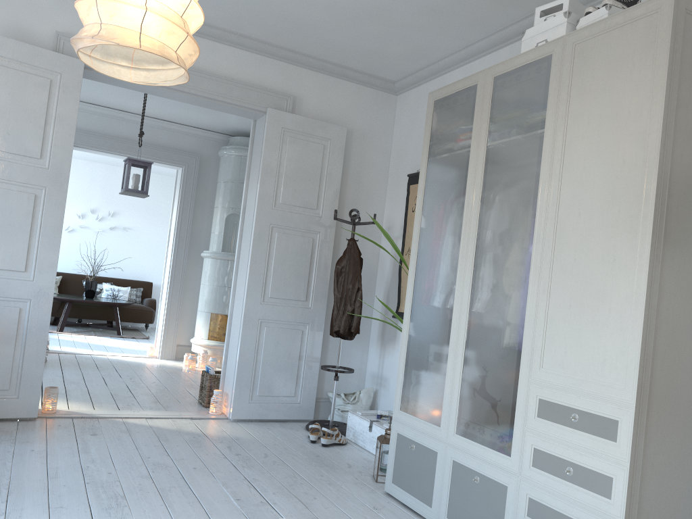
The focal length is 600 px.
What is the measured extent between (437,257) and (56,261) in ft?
10.7

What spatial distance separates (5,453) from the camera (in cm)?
313

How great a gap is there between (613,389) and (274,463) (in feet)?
6.93

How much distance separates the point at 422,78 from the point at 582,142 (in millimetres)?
2613

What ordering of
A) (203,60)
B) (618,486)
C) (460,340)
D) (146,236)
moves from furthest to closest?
(146,236) → (203,60) → (460,340) → (618,486)

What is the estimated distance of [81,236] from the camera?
10.4m

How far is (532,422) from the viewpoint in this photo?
92.1 inches

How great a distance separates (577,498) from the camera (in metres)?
2.11

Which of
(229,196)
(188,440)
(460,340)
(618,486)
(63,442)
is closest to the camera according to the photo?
(618,486)

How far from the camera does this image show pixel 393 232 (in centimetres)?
487

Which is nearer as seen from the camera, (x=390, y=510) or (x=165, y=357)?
(x=390, y=510)

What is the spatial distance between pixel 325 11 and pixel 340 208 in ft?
5.07

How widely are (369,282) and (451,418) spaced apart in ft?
7.59

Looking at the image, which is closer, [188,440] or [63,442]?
[63,442]

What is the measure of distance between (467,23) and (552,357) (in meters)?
2.42

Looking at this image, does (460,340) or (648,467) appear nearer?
(648,467)

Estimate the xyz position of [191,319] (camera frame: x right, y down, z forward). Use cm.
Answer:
(-189, 60, 735)

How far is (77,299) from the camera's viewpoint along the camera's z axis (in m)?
8.65

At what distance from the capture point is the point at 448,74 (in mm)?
4449

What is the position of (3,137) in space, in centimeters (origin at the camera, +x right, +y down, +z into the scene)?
(-209, -81, 366)

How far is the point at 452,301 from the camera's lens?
548cm

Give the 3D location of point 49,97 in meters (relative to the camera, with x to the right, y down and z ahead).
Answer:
(-1.88, -1.10, 3.81)

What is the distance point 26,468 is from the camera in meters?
2.95
